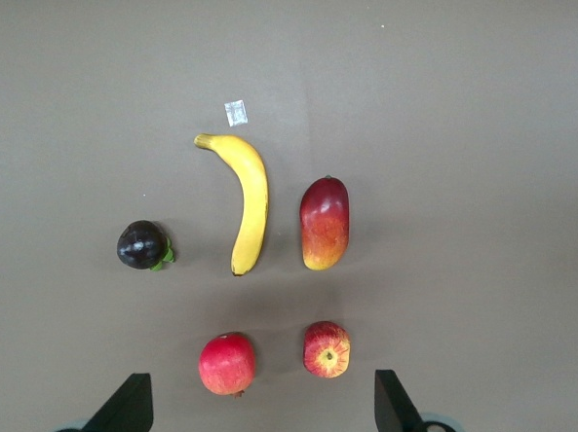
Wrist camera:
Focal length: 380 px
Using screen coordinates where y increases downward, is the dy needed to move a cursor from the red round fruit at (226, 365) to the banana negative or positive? Negative.
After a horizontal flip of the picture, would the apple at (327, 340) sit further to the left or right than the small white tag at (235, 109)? Left.
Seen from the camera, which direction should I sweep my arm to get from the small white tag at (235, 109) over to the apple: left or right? Right.
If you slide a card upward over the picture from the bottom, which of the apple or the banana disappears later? The banana.
